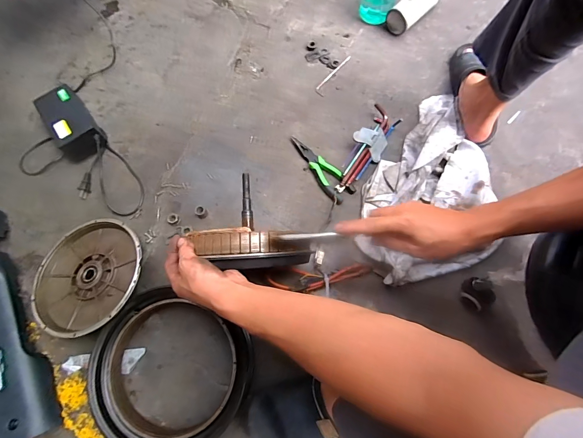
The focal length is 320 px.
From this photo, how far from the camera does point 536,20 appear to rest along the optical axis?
0.445 meters

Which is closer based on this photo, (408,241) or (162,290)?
(408,241)

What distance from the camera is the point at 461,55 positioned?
2.482 ft

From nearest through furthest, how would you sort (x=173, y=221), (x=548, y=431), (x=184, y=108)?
1. (x=548, y=431)
2. (x=173, y=221)
3. (x=184, y=108)

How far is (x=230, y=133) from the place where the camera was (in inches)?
29.26

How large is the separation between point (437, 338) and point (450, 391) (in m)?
0.051

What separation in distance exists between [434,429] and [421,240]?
0.231 meters

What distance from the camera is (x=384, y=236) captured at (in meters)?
0.440

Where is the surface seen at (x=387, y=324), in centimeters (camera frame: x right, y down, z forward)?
(8.8, 9.8, 29.2)

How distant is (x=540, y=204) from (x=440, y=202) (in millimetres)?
292

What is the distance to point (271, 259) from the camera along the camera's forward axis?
0.440 metres

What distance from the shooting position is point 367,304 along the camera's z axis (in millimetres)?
630

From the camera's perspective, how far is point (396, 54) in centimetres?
80.6

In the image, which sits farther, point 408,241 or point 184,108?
point 184,108

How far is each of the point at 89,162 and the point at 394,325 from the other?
71.7cm

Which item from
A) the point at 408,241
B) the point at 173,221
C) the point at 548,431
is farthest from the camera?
the point at 173,221

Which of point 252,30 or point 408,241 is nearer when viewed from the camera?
point 408,241

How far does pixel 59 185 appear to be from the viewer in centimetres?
69.0

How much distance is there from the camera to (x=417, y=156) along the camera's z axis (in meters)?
0.690

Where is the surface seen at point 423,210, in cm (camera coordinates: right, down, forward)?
(17.6, -1.2, 42.0)

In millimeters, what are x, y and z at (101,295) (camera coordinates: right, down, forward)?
(-348, 140, 580)

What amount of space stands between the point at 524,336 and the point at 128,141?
0.854 metres
